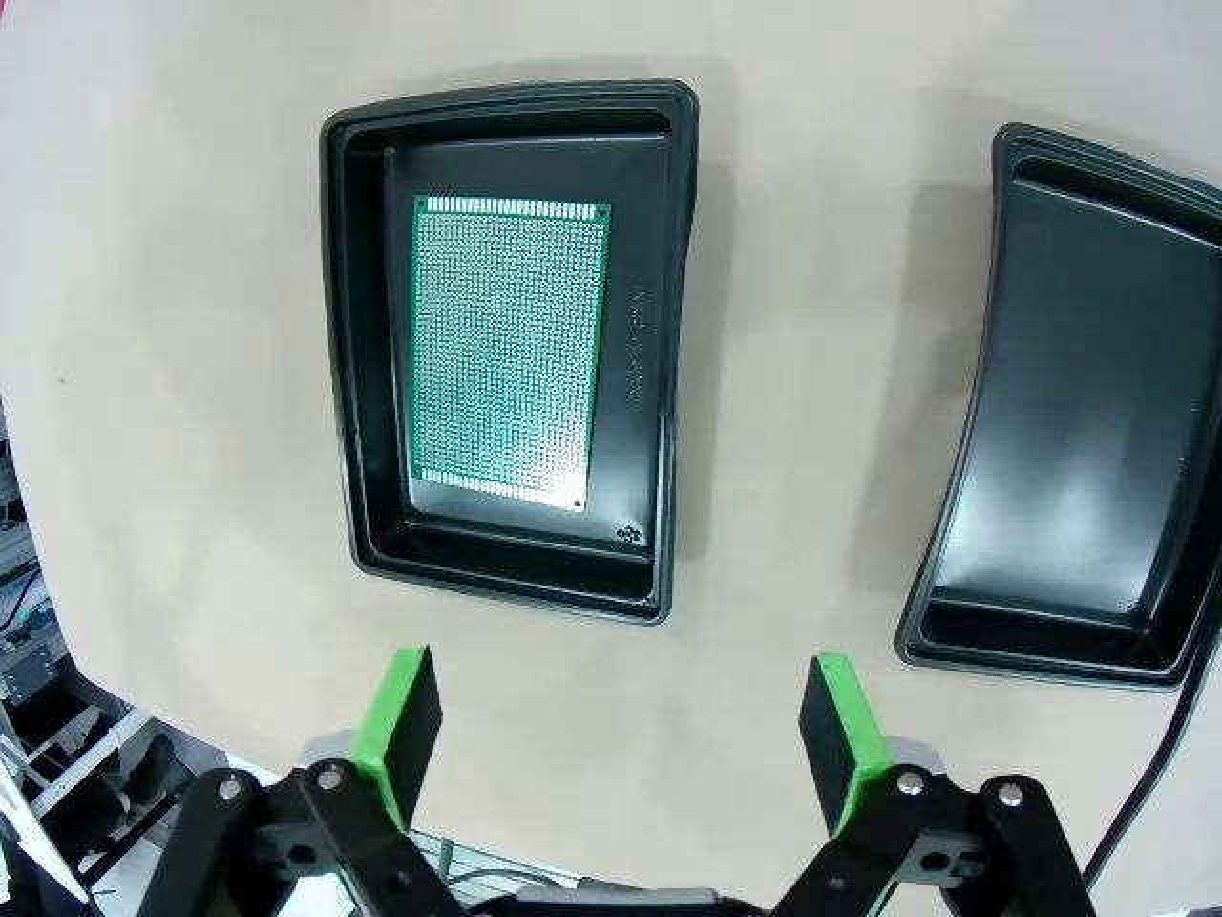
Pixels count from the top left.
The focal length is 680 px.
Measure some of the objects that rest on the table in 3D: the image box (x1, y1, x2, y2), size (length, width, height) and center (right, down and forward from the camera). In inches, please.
1. black plastic tray: [321, 80, 697, 623], [7.5, 5.5, 1.3], [-1.6, -1.5, 9.8] in

